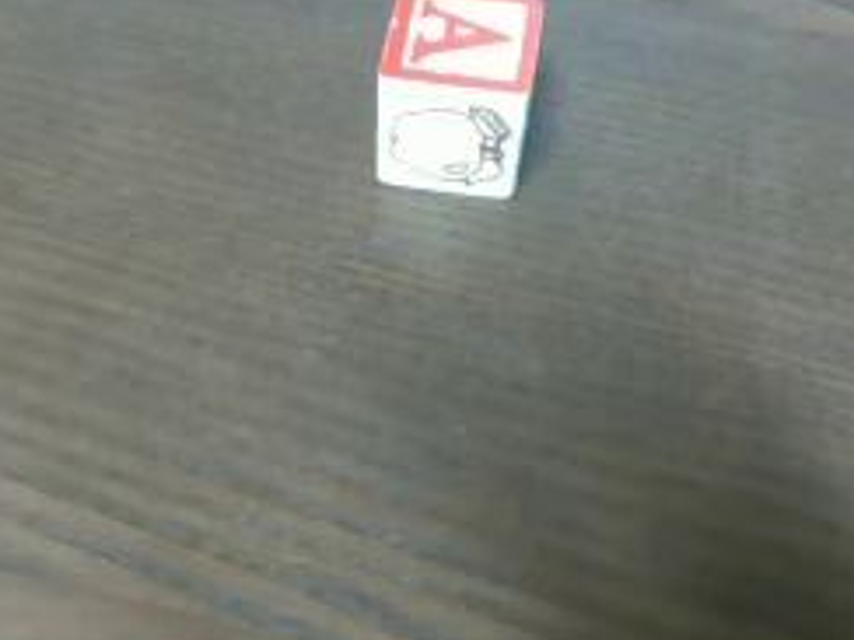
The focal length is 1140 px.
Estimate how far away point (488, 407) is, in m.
0.219
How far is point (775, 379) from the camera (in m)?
0.222
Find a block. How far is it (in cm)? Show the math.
Location: (460, 68)
Edges: (378, 77), (530, 99)
Size in the image = sqrt((530 - 378)**2 + (99 - 77)**2) = 154 px
True size ~ 3.0 cm
Depth = focal length * true size / size in the image = 1140 * 3.0 / 154 = 22.2 cm
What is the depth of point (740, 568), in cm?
20.2
